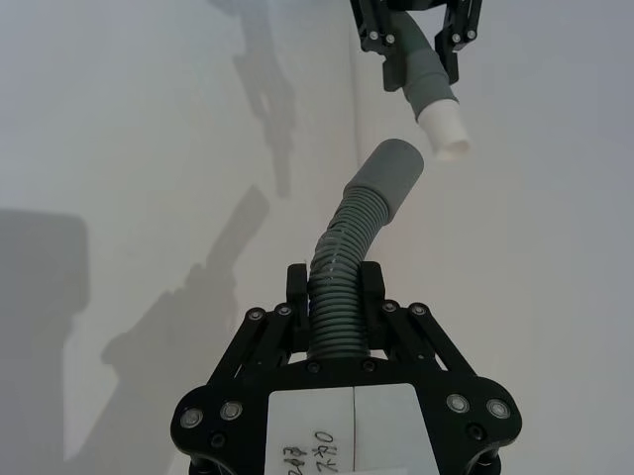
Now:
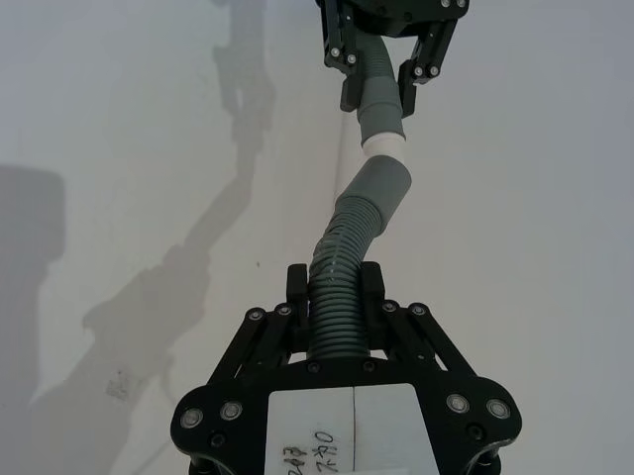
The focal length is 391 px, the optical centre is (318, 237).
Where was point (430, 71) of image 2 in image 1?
[467, 35]
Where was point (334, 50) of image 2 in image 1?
[373, 34]
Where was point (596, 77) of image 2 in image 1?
[610, 20]
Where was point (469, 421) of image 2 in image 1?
on the gripper
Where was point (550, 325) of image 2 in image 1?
[602, 276]
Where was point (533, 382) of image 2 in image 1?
[595, 336]
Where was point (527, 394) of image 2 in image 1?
[591, 349]
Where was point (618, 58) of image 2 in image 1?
out of view
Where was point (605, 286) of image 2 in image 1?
out of view
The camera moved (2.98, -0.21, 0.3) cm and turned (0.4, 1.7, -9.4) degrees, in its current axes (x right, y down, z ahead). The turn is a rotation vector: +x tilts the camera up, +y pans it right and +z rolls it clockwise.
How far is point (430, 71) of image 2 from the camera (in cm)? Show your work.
Match in image 1: (467, 35)
Lens distortion: small
Without the rotation = (467, 35) rotated by (-0.4, -1.7, 9.4) degrees = (484, 66)
Parallax in x = 484 − 430 = 54 px
Pixels from centre = 484 − 318 = 166 px
Depth = (focal length × move right − pixels from centre × move ahead) / parallax = (391 × 2.98 − 166 × 0.3) / 54 = (1165.18 − 49.8) / 54 = 1115.38 / 54 = 20.7 cm
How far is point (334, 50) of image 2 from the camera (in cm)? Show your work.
Match in image 1: (373, 34)
Lens distortion: small
Without the rotation = (373, 34) rotated by (-0.4, -1.7, 9.4) degrees = (393, 49)
Parallax in x = 393 − 334 = 59 px
Pixels from centre = 393 − 318 = 75 px
Depth = (focal length × move right − pixels from centre × move ahead) / parallax = (391 × 2.98 − 75 × 0.3) / 59 = (1165.18 − 22.5) / 59 = 1142.68 / 59 = 19.4 cm
